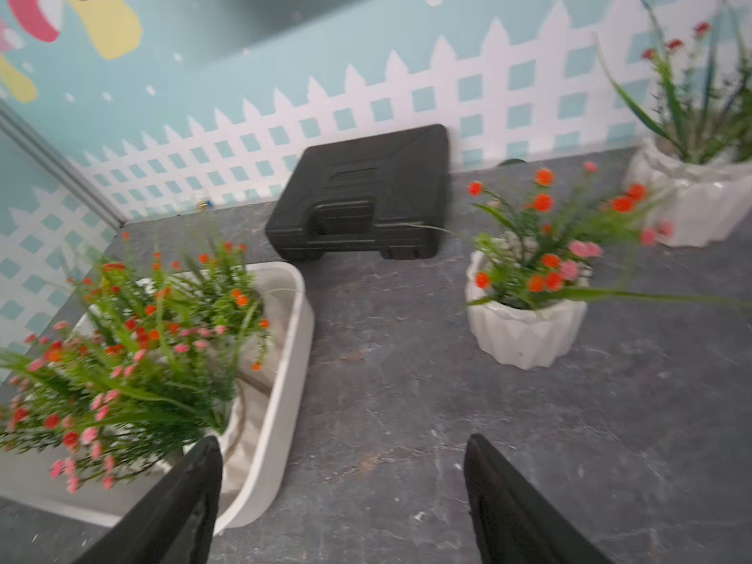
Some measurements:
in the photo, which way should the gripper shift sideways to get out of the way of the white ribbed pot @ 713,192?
left
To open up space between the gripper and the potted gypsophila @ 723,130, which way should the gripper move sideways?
left
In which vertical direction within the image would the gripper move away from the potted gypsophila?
down
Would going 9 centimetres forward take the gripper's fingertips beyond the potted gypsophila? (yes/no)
no
